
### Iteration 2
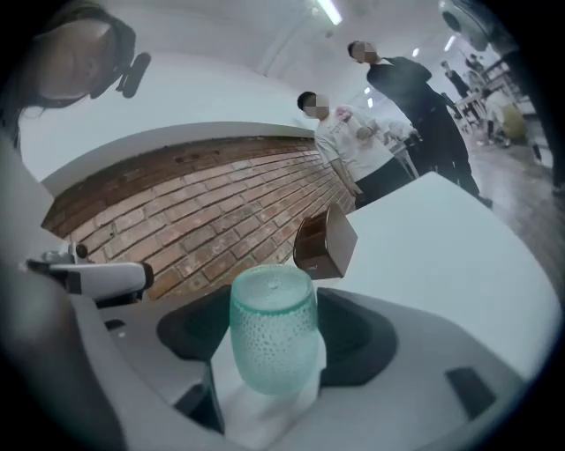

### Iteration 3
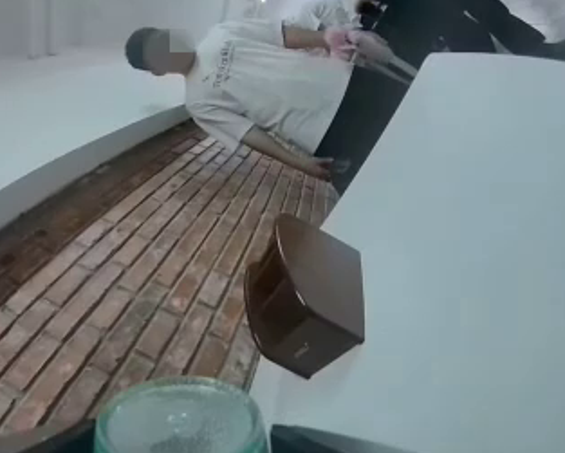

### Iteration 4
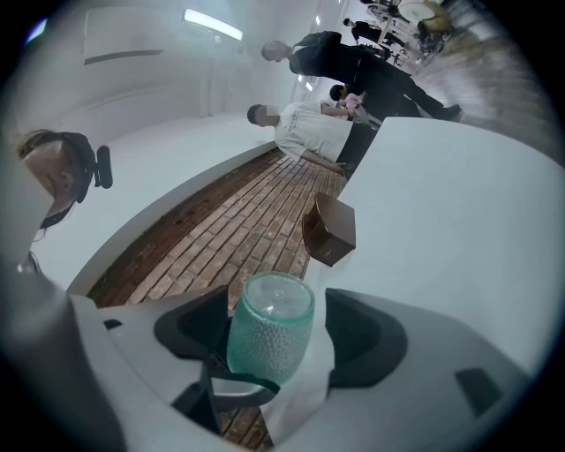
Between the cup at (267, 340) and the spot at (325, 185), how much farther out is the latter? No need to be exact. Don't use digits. one thousand twenty-three millimetres
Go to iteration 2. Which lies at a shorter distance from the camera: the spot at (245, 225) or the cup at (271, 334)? the cup at (271, 334)
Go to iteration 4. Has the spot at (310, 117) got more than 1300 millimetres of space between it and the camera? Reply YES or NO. NO
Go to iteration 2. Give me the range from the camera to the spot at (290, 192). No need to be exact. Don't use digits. seven hundred forty-seven millimetres
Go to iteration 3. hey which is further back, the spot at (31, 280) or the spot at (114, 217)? the spot at (114, 217)
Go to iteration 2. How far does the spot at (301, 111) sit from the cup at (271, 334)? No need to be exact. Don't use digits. one thousand seven hundred sixteen millimetres
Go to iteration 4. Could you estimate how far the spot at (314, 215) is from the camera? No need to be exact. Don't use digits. three hundred forty-four millimetres
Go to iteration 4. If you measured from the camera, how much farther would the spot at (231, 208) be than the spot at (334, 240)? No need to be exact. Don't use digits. four hundred fourteen millimetres
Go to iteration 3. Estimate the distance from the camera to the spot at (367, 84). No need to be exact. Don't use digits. nine hundred ninety-nine millimetres
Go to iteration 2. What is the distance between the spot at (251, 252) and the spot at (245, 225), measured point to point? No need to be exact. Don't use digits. one hundred twelve millimetres
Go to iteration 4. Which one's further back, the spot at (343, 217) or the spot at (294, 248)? the spot at (294, 248)
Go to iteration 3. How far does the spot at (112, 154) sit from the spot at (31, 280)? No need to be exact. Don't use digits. five hundred fifty-five millimetres
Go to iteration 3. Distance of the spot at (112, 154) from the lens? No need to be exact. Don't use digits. eight hundred nineteen millimetres
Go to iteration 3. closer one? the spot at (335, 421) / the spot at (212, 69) the spot at (335, 421)
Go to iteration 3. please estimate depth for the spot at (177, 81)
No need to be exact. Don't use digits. one thousand five hundred twenty-four millimetres
